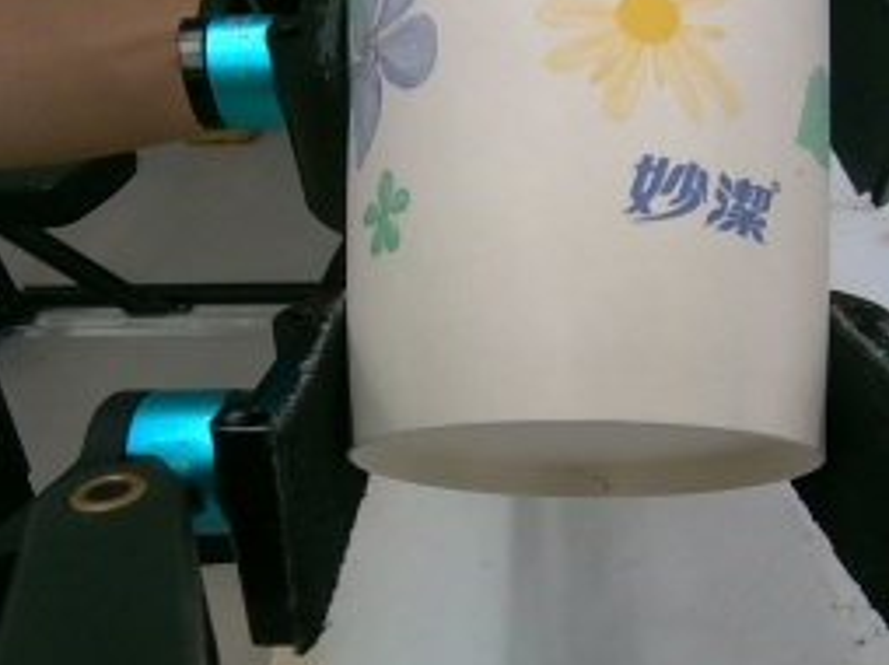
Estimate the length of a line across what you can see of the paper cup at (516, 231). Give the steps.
Actual size ~ 5.6 cm
Opposite edges: (351, 231), (824, 231)
Apparent size = 824 - 351 = 473 px
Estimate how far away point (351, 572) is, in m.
0.227
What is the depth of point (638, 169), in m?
0.077
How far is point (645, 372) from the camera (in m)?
0.078
